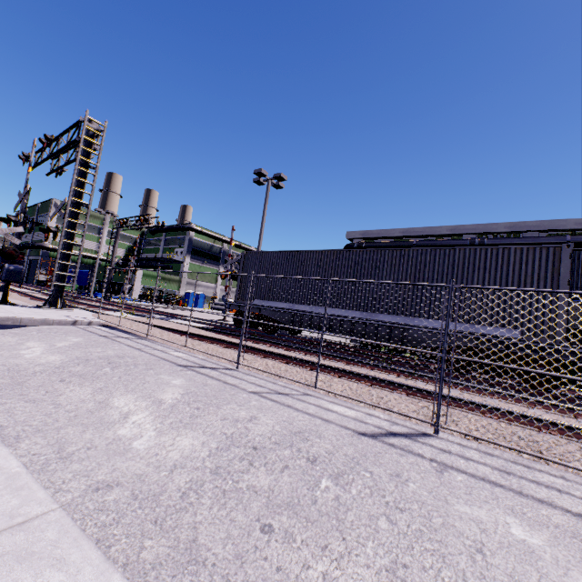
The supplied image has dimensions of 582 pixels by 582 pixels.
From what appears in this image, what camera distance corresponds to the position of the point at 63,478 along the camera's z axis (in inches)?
104

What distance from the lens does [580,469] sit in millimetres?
3314

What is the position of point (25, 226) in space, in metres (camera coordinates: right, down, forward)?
(-11.76, -2.85, 12.91)

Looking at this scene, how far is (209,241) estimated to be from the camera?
185 feet

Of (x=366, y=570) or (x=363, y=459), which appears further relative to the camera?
(x=363, y=459)

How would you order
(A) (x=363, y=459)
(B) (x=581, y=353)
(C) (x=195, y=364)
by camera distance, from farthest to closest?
(B) (x=581, y=353) > (C) (x=195, y=364) > (A) (x=363, y=459)

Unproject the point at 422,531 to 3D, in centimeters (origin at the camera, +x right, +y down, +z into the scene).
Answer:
(101, 184, 223)

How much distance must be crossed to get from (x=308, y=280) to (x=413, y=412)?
8391mm

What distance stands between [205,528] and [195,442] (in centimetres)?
114

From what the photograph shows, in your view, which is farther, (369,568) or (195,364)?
(195,364)

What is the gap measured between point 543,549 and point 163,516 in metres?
2.88

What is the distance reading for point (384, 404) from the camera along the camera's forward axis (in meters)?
5.09

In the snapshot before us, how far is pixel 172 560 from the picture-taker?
6.46 feet

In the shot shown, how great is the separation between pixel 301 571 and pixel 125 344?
743 centimetres

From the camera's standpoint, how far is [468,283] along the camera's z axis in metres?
8.95

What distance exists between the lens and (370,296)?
10727 millimetres

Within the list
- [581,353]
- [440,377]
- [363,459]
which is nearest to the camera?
[363,459]

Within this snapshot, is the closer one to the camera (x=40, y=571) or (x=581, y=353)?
(x=40, y=571)

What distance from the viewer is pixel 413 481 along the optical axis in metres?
2.82

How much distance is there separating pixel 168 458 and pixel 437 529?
2.58 meters

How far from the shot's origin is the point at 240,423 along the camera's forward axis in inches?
144

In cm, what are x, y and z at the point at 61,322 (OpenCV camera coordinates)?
(-788, 108, 999)

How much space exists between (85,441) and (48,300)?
12856 millimetres
